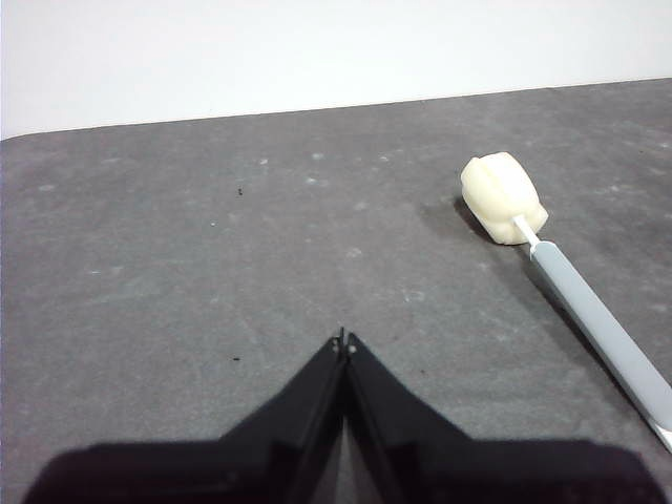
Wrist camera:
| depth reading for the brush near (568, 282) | 12.3 inches |
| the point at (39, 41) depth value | 23.9 inches |
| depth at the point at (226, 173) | 21.0 inches |
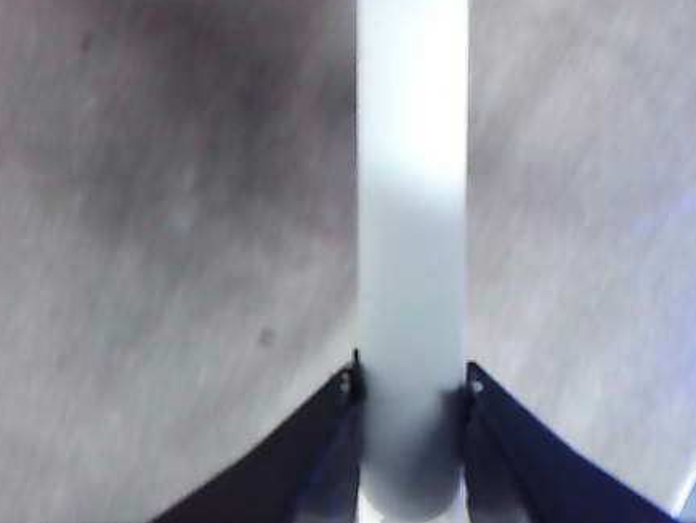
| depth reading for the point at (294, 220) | 10.1 inches |
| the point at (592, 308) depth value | 9.3 inches |
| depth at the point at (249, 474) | 3.6 inches |
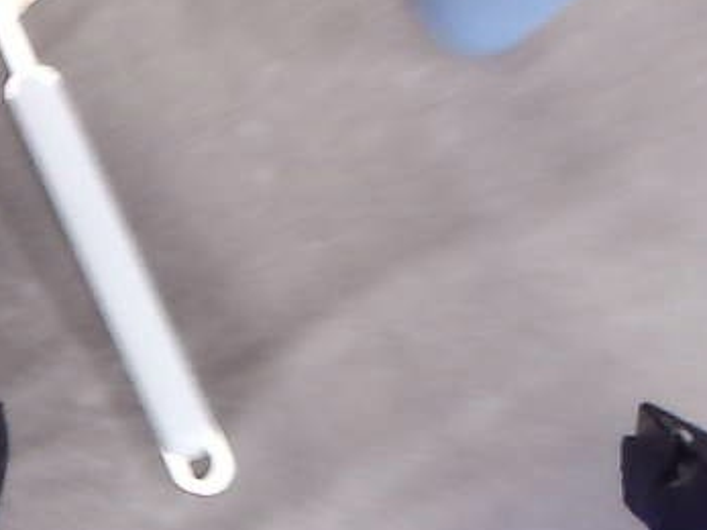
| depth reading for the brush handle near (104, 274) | 12.9 inches |
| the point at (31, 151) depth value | 13.2 inches |
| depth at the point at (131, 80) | 14.8 inches |
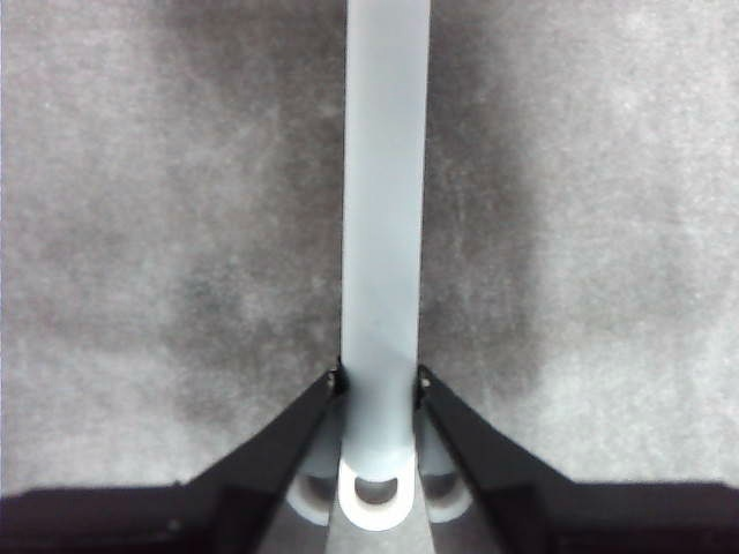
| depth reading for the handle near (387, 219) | 4.4 inches |
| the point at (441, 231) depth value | 5.5 inches |
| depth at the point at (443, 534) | 4.0 inches |
